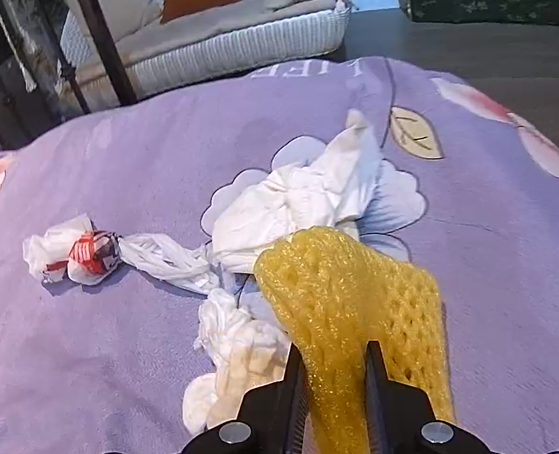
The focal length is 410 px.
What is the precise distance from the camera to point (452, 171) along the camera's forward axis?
22.3 cm

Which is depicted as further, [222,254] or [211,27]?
[211,27]

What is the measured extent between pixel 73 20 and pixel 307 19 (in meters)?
1.109

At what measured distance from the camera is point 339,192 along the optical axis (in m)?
0.227

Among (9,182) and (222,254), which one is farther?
(9,182)

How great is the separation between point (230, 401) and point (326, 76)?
270mm

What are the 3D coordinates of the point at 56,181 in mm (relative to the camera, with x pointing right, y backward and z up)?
(-220, -357, 47)

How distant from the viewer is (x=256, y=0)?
1.381 metres

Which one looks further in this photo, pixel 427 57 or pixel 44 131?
pixel 427 57

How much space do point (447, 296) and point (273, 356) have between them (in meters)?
0.085

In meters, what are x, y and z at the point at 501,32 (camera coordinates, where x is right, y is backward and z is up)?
(1.035, -1.625, 0.977)

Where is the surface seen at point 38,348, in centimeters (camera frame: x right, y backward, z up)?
(-17.0, -23.9, -7.8)

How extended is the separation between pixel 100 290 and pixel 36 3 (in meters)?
2.594

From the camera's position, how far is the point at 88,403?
0.661 ft

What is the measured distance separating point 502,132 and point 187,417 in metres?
0.250

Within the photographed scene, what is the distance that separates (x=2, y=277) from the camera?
0.933ft

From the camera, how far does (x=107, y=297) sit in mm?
255

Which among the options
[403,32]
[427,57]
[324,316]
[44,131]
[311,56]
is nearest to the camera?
[324,316]

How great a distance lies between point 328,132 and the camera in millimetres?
281

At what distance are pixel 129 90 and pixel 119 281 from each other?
2.430 ft

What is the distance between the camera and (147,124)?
0.365 metres

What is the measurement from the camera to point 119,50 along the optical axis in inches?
57.25

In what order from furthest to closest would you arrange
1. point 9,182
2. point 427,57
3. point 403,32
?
point 403,32, point 427,57, point 9,182
